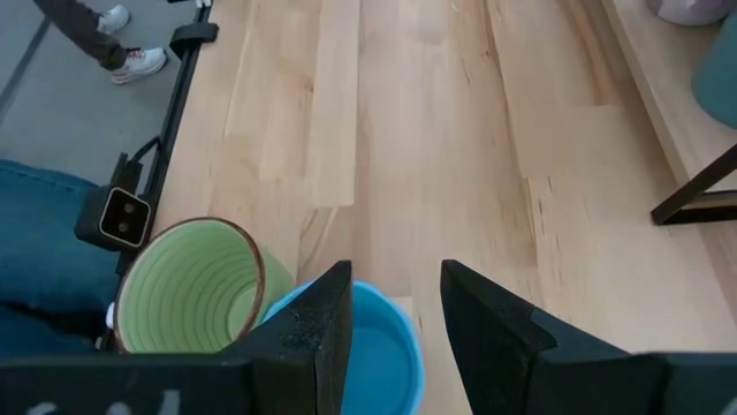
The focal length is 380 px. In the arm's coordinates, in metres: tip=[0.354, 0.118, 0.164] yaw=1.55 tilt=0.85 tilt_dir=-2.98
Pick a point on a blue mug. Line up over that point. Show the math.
Blue mug: at (374, 345)
Where the gripper would land: (430, 348)
Error right in the picture ≈ -0.039 m
Error up in the picture ≈ 0.003 m
Picture right, in the arm's axes = (cos(yaw), sin(yaw)) = (cos(1.55), sin(1.55)) = (0.021, 1.000)
Picture up, in the arm's axes = (-sin(yaw), cos(yaw)) = (-1.000, 0.021)
Move = error right * picture right + error up * picture up = -0.039 * (0.021, 1.000) + 0.003 * (-1.000, 0.021) = (-0.004, -0.039) m
Target = tip + move = (0.354, 0.118) + (-0.004, -0.039) = (0.350, 0.079) m
Length of the move = sqrt((-0.004)^2 + (-0.039)^2) = 0.039 m
Lined up before the move (within 0.02 m)? 0.039 >= 0.02, so no
